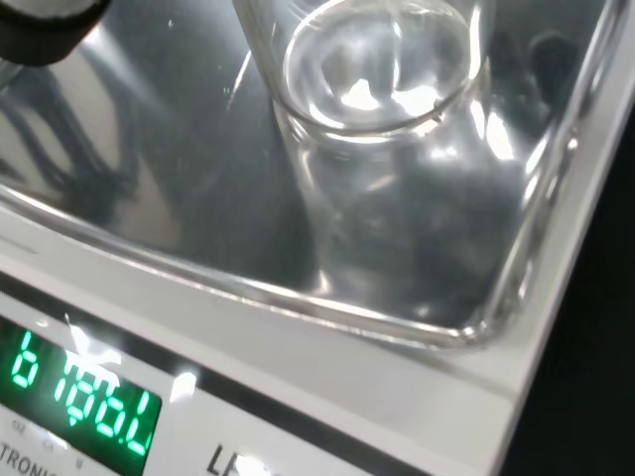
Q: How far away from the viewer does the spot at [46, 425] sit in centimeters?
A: 18.0 centimeters, roughly.
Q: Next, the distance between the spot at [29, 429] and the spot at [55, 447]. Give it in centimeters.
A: Somewhere around 1.1 centimeters.
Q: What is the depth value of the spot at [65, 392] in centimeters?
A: Looks like 17.9 centimeters.
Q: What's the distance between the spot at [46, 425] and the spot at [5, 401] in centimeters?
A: Best guess: 1.7 centimeters.
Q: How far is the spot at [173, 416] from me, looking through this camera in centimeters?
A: Approximately 16.4 centimeters.
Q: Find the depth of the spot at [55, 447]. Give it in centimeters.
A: About 17.8 centimeters.
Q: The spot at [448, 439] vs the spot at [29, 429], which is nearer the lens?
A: It looks like the spot at [448, 439] is nearer.
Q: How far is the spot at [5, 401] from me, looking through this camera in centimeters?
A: About 18.5 centimeters from the camera.
